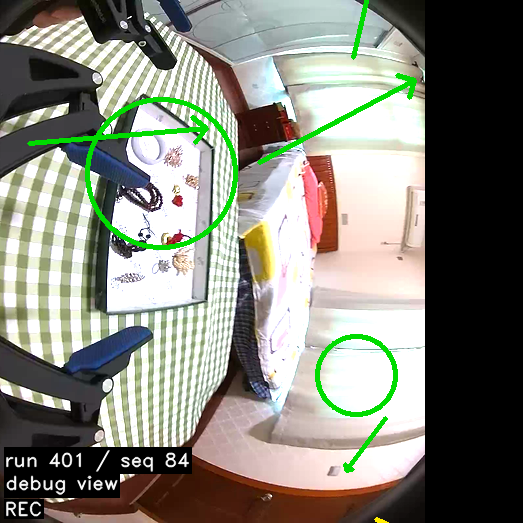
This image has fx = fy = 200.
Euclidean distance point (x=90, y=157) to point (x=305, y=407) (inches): 68
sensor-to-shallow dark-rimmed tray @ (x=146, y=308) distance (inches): 11
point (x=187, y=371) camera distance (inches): 15
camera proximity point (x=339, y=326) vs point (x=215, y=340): point (x=215, y=340)
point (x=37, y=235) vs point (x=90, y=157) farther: point (x=37, y=235)
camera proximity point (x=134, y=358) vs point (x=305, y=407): point (x=134, y=358)
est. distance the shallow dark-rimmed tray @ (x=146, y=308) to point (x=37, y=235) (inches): 7
